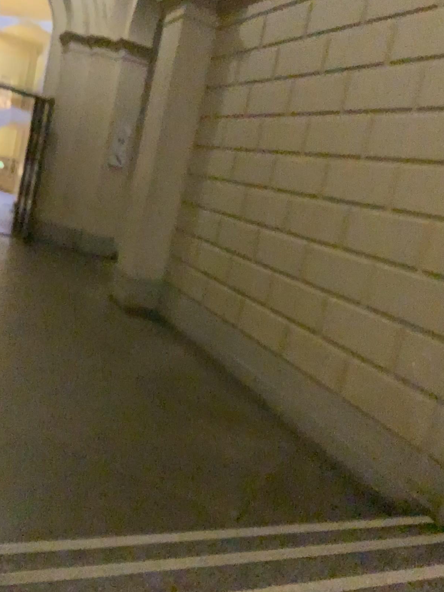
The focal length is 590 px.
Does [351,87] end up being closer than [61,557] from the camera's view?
No

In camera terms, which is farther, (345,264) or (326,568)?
(345,264)

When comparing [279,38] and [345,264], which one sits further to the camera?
[279,38]

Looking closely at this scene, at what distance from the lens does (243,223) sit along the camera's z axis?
4.69 meters

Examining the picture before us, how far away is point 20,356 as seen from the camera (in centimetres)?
400

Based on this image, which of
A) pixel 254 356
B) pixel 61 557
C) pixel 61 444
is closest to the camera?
pixel 61 557

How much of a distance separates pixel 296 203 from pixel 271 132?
746 mm

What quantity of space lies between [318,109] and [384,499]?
8.08 ft

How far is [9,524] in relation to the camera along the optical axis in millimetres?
2185

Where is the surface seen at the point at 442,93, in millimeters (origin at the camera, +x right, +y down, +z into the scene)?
(1130, -1036, 3006)

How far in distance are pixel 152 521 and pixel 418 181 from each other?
2.11 meters

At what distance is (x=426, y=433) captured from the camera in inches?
114

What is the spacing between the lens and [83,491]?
8.34 ft

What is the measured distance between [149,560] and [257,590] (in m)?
0.41

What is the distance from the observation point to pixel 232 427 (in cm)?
366

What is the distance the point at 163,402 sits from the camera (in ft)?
12.4

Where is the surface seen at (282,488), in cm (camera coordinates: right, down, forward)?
(30, 96, 301)

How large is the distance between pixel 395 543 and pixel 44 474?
1459 mm

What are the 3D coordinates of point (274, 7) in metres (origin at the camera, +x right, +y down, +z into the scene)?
(0.42, -2.29, 4.63)

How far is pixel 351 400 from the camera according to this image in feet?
11.1

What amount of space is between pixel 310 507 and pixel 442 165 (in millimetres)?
1800

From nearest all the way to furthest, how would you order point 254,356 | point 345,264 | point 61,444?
point 61,444 → point 345,264 → point 254,356

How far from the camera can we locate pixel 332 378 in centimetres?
356
